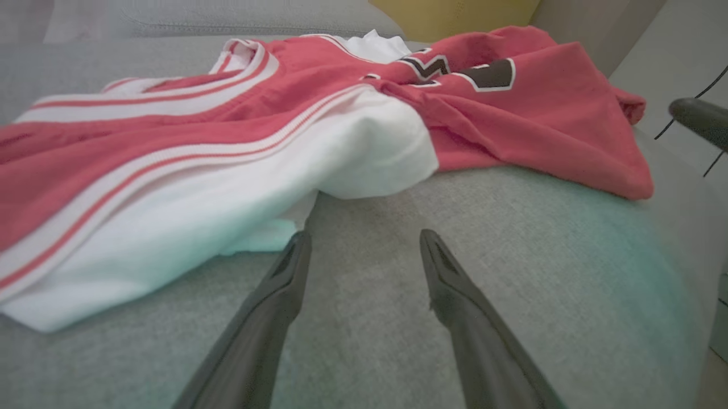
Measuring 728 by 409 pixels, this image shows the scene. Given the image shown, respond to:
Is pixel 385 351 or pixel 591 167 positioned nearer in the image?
pixel 385 351

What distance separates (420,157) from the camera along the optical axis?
0.109 meters

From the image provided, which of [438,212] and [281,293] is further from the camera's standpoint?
[438,212]

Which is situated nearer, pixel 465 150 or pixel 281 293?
pixel 281 293

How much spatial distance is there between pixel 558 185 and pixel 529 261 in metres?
0.094

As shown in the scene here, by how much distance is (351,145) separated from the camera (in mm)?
99

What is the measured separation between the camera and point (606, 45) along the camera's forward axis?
2.063 ft

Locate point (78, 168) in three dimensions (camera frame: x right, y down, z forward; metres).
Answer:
(-0.096, -0.016, 0.089)

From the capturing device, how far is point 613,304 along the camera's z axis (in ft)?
0.467

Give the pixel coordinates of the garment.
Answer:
(170, 130)

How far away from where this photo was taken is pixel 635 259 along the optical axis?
0.570ft

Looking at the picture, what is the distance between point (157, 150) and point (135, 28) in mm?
420

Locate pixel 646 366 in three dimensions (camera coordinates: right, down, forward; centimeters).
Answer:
(13.6, 7.3, 12.5)

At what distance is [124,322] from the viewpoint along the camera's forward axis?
3.22 inches

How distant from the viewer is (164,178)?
9.3cm

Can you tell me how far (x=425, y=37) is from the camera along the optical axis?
0.633 metres

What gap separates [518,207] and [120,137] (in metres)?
0.198
